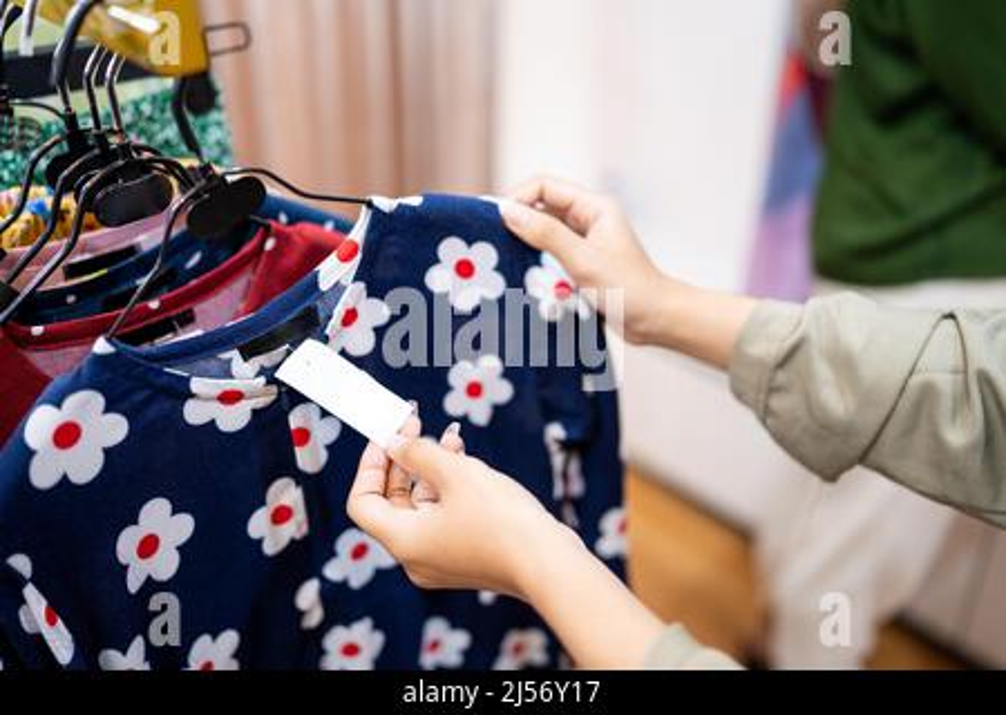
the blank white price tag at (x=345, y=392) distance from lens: 0.76 m.
